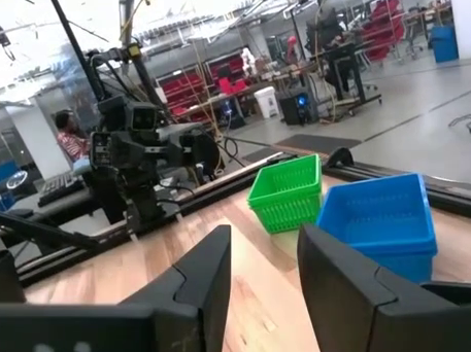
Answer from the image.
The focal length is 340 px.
The real-world width of the green basket at (x=286, y=191) is close to 11cm.
The distance separating the blue basket at (x=375, y=215) and the green basket at (x=286, y=191) is roughly 13cm.
